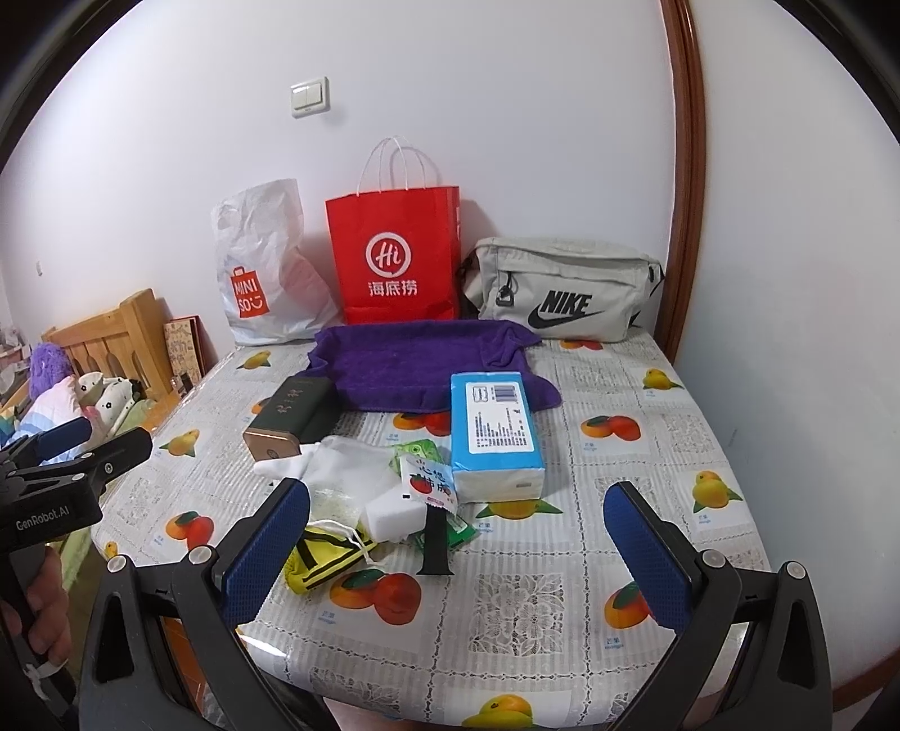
Q: Looking from the camera, on which side of the white sponge block at [392, 516] would you find the Nike pouch, right or left?
A: right
Q: Does the Nike pouch fall short of being as close to the camera as the blue tissue pack?
A: yes
Q: With two side-by-side cameras at this spot, which would have the bigger pixel offset between views: the white sponge block at [392, 516] or the Nike pouch?
A: the white sponge block
Q: Which would you need a smaller bag to carry, the blue tissue pack or the white sponge block at [392, 516]?
A: the white sponge block
Q: In a mirrored, selfie-style preview of this shot, which way from the white sponge block at [392, 516] is the Nike pouch: right or left?
A: left
